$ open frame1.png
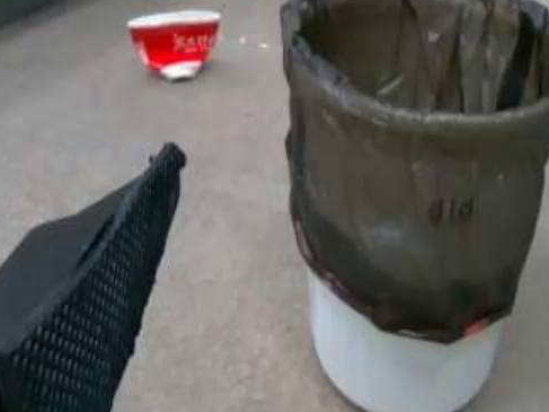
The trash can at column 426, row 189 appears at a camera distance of 373 mm.
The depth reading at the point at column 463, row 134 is 349 mm.
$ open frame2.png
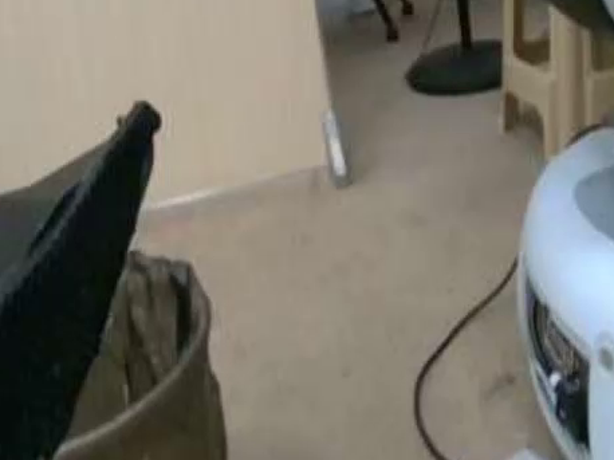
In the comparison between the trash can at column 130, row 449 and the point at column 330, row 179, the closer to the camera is the trash can at column 130, row 449.
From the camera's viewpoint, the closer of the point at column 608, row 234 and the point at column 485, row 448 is the point at column 608, row 234.
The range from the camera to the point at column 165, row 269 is 700 mm.
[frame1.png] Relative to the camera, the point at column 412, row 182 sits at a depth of 374 mm.
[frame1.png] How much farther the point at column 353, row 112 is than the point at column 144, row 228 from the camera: 270 mm.
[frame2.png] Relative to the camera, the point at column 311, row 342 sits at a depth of 1052 mm.
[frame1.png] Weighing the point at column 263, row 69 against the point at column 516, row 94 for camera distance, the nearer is the point at column 516, row 94.
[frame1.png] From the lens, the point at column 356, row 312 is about 433 mm away.
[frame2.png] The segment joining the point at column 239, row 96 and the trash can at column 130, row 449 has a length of 1094 mm.
